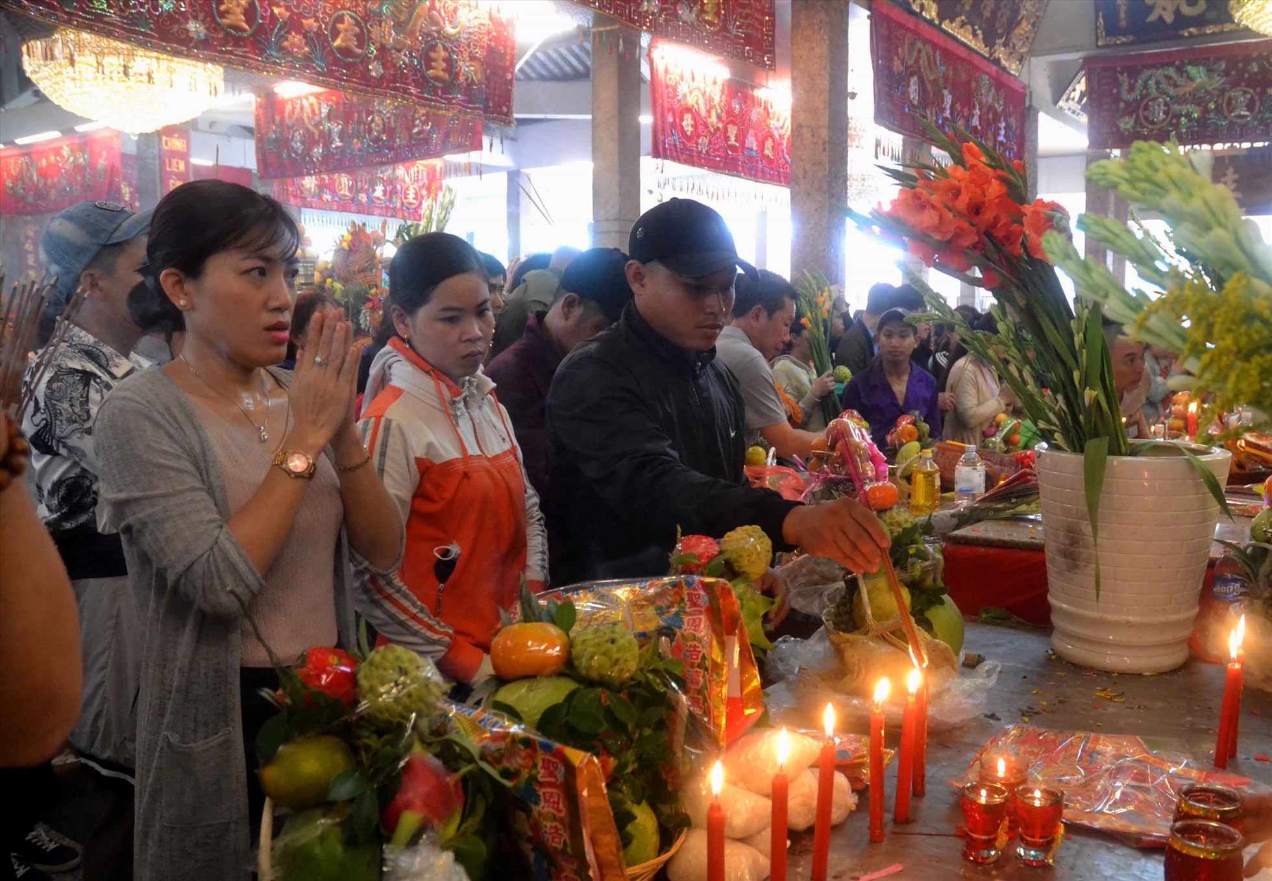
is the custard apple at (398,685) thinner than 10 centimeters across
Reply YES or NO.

YES

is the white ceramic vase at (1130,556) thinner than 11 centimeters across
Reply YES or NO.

NO

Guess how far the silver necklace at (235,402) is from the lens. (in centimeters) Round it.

The depth is 197 centimeters.

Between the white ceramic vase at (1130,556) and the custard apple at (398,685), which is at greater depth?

The white ceramic vase.

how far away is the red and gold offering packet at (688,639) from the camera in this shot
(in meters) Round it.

That's 1.63 meters.

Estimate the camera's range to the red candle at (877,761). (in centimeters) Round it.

163 centimeters.

